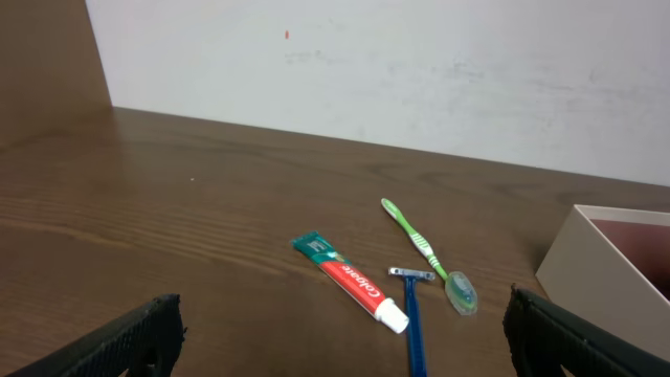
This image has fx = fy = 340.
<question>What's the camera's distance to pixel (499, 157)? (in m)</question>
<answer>0.606 m</answer>
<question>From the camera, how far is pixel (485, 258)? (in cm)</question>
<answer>37.7 cm</answer>
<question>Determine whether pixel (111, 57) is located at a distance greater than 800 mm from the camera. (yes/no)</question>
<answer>No</answer>
